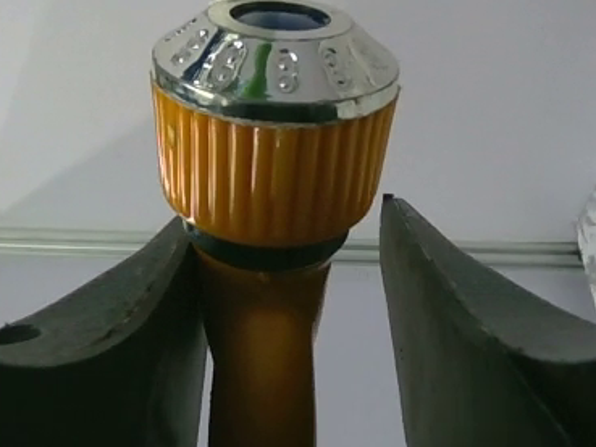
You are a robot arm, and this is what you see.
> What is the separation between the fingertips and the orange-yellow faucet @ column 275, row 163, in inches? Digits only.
2.5
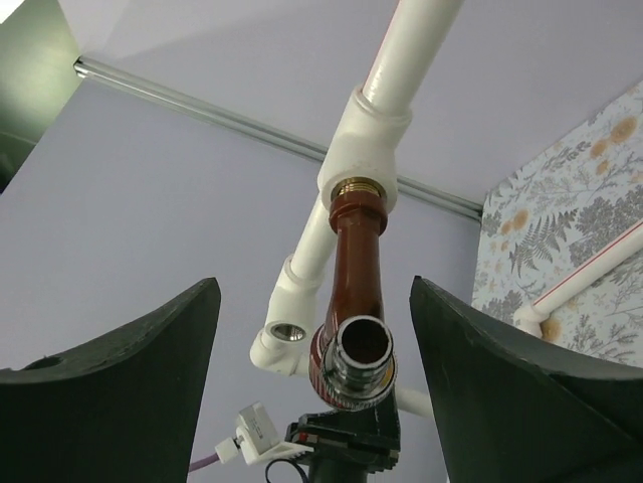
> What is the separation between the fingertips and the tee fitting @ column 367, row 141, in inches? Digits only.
3.2
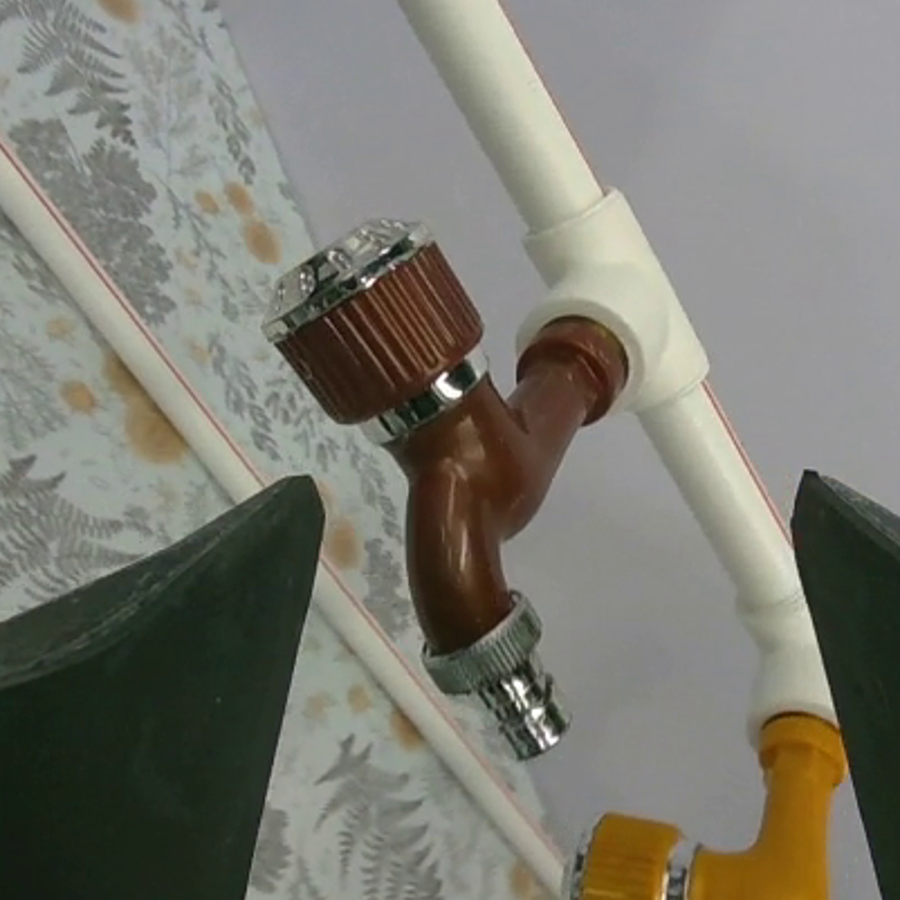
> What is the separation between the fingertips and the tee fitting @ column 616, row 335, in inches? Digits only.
3.8
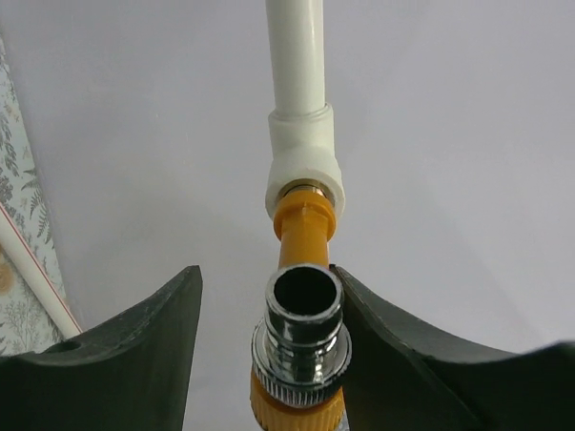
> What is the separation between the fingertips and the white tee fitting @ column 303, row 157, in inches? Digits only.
2.5
